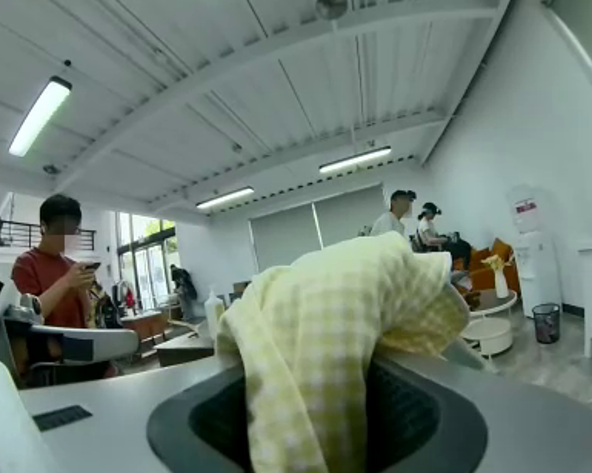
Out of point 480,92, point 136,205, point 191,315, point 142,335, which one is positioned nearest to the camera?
point 480,92

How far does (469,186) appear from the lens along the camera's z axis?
9.519 feet

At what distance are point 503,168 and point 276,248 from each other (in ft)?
15.23

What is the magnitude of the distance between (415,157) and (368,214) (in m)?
1.67

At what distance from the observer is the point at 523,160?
5.366 ft

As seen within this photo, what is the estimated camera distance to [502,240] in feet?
7.67

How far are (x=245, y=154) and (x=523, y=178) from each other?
3627 millimetres

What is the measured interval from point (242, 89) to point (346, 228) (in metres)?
3.62

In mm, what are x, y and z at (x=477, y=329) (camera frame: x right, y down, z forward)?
(1470, 779, 1501)

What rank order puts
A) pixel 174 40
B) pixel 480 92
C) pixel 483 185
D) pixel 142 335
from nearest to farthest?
pixel 174 40 → pixel 480 92 → pixel 483 185 → pixel 142 335

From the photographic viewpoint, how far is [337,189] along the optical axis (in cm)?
510.0

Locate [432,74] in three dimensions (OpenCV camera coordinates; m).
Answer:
(1.571, -1.939, 2.129)

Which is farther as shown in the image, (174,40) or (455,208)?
(455,208)

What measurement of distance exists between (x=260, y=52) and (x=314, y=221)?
3.96 m

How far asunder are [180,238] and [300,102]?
5129mm

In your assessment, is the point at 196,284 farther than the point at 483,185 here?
Yes

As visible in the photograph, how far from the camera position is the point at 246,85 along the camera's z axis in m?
2.11

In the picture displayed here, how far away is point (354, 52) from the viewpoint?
6.068 feet

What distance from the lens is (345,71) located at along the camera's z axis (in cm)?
208.9

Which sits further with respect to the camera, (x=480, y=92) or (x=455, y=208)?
(x=455, y=208)

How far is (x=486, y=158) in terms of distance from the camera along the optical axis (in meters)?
2.29

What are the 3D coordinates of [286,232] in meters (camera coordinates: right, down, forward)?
(-0.220, -0.090, 5.461)

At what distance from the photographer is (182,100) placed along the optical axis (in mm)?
1828
